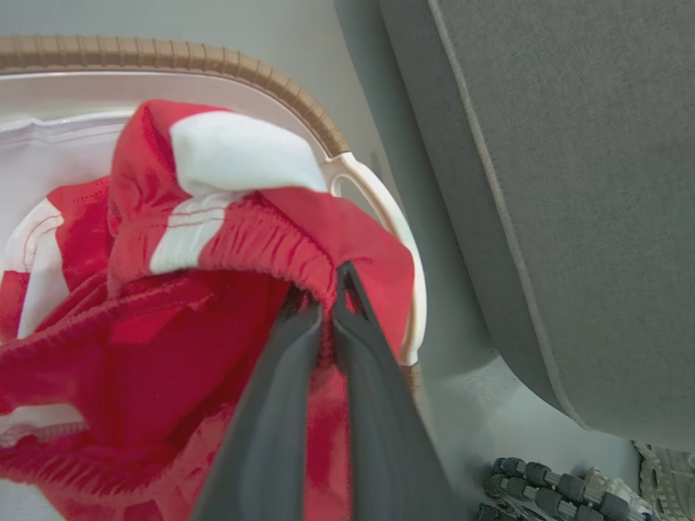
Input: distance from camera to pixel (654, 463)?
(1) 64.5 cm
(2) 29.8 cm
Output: (1)
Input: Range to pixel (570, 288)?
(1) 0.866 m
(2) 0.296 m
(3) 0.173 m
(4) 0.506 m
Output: (2)
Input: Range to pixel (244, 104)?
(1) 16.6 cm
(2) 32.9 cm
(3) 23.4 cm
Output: (1)
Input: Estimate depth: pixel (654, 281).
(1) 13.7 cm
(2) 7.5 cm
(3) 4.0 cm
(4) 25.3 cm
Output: (4)
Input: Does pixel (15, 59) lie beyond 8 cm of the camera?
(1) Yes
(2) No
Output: (1)
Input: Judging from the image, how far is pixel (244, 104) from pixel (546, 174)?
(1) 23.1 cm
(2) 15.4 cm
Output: (1)
